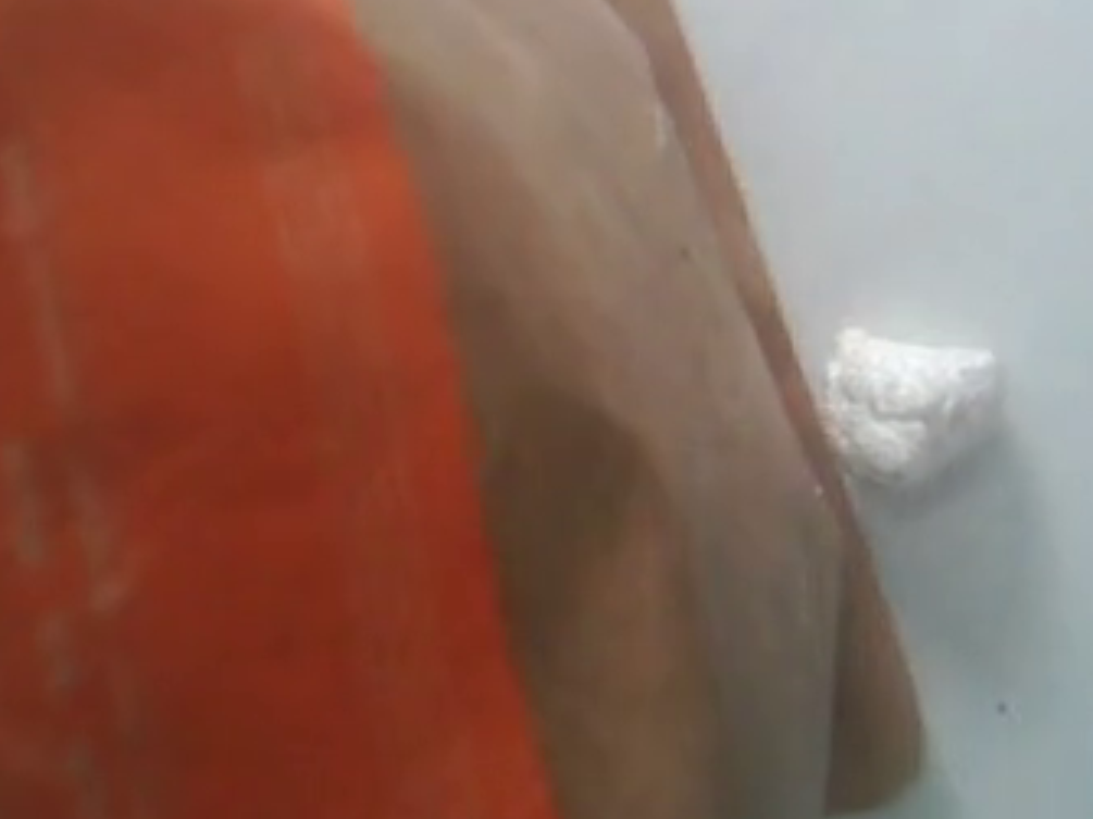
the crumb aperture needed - 2 cm
